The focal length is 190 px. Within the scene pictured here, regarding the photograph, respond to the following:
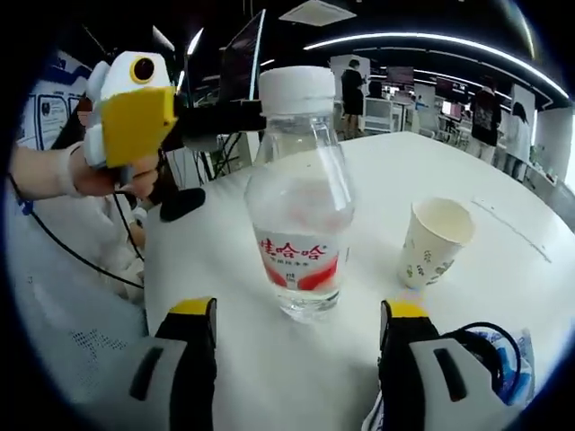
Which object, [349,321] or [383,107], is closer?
[349,321]

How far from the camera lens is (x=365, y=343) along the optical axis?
12.6 cm

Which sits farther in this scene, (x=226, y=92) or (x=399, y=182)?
(x=226, y=92)

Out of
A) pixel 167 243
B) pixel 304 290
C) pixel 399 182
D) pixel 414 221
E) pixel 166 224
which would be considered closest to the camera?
pixel 304 290

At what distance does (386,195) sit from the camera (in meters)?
0.30

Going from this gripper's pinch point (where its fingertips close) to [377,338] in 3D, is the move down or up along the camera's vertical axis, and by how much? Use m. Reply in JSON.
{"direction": "down", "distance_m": 0.046}

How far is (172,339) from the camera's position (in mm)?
60

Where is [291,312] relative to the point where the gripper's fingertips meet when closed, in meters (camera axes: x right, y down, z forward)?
(-0.014, 0.018, 0.011)

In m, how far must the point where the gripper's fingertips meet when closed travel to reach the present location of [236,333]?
0.08

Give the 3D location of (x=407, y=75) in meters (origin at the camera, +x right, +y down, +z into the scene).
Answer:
(1.844, -2.370, 2.040)

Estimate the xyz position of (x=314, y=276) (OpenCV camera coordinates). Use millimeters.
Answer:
(10, 30, 97)

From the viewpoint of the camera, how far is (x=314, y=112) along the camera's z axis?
64mm

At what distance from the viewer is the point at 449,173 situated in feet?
1.26

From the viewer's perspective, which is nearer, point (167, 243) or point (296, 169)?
point (296, 169)

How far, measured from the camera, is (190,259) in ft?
0.71

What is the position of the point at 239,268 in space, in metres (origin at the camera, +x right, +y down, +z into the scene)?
(-0.063, 0.056, 0.203)

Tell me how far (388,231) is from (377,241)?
2.8 cm

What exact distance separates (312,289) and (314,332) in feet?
0.21

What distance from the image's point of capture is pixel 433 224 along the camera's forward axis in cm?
14.7

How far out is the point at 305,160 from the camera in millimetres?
73

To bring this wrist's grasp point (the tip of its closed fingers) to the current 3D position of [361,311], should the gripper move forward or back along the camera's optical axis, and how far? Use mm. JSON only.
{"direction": "forward", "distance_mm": 24}

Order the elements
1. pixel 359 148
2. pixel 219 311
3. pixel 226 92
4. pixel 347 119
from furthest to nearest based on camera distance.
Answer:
pixel 347 119 → pixel 359 148 → pixel 226 92 → pixel 219 311

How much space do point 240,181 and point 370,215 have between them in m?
0.27

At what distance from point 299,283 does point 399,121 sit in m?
3.66

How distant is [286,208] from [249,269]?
0.14 metres

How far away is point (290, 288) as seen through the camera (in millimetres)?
109

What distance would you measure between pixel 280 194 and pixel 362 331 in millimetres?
137
